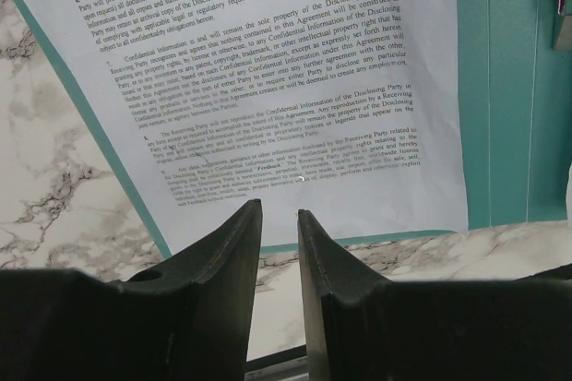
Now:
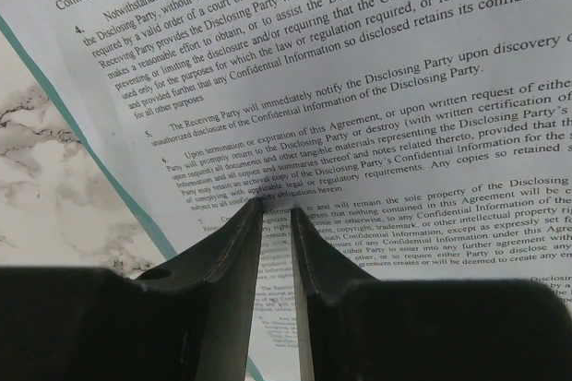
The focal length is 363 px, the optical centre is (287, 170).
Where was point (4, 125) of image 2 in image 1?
out of view
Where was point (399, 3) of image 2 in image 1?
out of view
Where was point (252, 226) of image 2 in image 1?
on the gripper
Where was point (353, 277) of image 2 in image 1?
on the gripper
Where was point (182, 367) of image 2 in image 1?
on the gripper
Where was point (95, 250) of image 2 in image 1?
[46, 166]
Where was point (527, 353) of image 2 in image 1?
on the gripper
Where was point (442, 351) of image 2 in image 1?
on the gripper
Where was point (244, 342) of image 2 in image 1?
on the gripper
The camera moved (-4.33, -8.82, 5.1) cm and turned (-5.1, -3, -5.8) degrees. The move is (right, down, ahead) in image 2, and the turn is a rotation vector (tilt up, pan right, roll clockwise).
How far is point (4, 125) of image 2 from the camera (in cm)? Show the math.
Same point in image 1: out of view, so can't triangulate
Depth ≈ 16.5 cm
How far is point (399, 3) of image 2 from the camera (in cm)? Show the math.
Same point in image 1: out of view, so can't triangulate
Depth ≈ 9.7 cm
